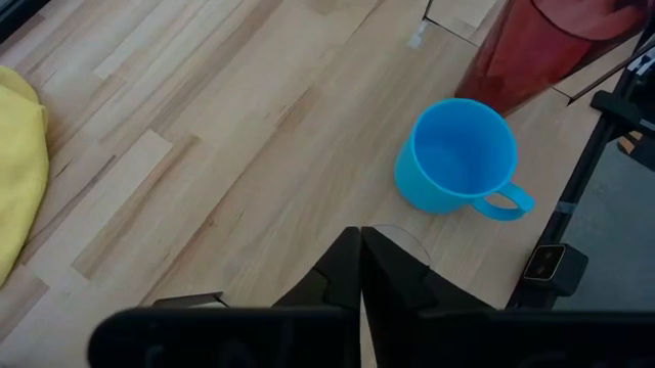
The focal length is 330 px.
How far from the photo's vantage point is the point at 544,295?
0.337 metres

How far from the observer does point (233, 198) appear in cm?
39.7

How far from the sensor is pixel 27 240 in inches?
14.96

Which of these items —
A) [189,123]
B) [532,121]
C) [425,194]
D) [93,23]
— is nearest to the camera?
[425,194]

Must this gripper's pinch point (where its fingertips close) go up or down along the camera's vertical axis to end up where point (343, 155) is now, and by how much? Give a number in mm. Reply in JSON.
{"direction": "up", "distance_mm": 53}

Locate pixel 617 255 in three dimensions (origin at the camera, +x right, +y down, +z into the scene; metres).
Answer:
(1.027, 0.244, 1.171)

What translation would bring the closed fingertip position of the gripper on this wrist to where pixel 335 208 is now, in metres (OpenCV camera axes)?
(-0.005, 0.003, 0.242)

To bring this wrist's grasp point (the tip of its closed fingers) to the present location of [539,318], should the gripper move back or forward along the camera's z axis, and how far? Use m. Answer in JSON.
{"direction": "back", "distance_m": 0.075}

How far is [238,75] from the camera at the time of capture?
1.451 feet

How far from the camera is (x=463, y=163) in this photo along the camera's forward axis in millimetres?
337

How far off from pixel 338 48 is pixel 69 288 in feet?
1.441

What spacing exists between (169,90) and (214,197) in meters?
0.163

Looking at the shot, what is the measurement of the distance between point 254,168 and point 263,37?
0.192 meters

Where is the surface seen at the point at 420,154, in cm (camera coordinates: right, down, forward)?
(9.5, -3.4, 35.0)

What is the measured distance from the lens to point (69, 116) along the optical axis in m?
0.423

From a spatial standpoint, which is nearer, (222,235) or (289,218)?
(289,218)

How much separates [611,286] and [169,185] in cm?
143.0

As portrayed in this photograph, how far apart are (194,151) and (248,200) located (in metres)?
0.094

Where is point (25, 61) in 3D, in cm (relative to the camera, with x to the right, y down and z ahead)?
(-41.2, -16.9, 44.4)

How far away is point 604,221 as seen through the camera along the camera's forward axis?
47.43 inches

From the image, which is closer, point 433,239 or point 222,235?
point 433,239

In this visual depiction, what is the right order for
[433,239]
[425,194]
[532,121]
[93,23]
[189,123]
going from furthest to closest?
[93,23], [189,123], [532,121], [433,239], [425,194]

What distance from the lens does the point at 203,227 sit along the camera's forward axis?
0.387m

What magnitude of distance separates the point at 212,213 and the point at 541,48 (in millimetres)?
359

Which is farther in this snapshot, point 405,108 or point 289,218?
point 405,108

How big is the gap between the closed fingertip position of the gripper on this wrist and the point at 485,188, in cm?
21.1

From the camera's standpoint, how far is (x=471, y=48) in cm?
40.5
